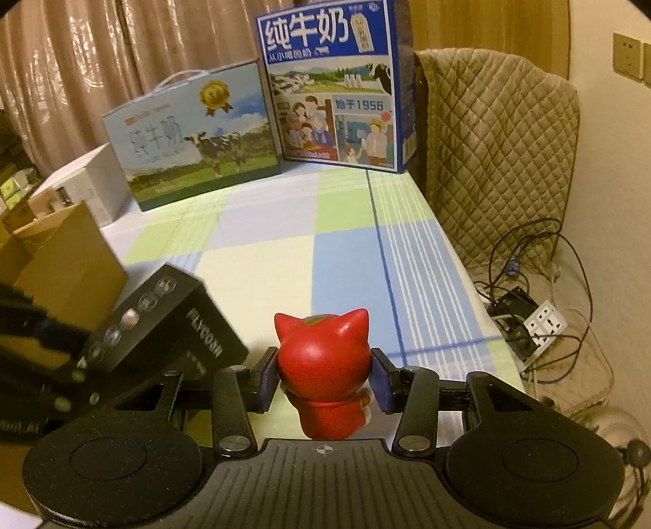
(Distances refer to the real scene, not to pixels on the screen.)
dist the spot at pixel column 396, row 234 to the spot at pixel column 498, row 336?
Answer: 16.5 centimetres
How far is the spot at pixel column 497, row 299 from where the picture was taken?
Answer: 60.5 centimetres
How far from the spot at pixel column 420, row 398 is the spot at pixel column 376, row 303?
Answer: 20.4 centimetres
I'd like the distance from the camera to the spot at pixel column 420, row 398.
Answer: 7.4 centimetres
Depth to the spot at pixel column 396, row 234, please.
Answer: 34.6 centimetres
